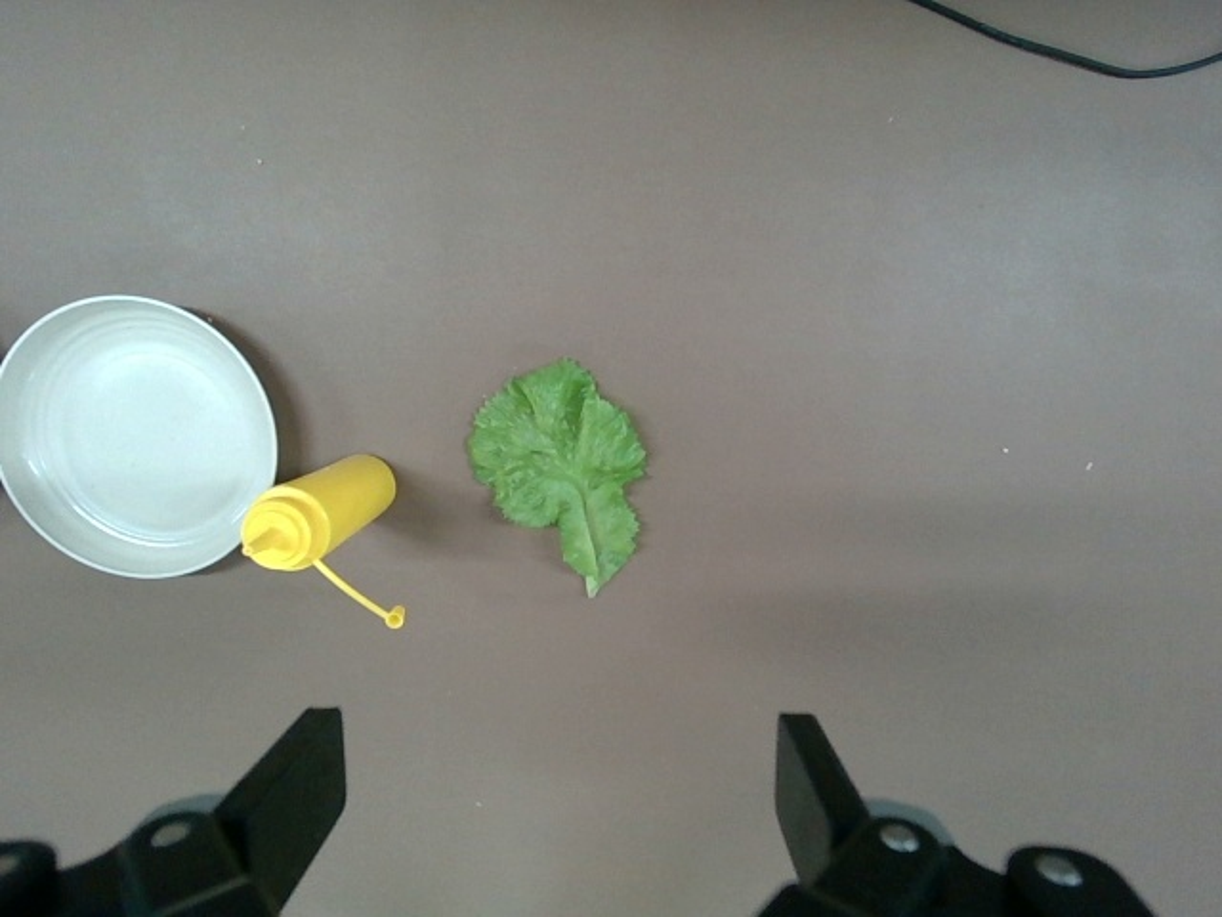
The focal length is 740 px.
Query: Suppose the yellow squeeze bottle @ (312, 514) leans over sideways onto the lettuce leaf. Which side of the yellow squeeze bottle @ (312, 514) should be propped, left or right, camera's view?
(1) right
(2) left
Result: (1)
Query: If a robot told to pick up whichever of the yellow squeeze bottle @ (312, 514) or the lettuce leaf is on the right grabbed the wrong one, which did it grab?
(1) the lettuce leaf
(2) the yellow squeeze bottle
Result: (2)
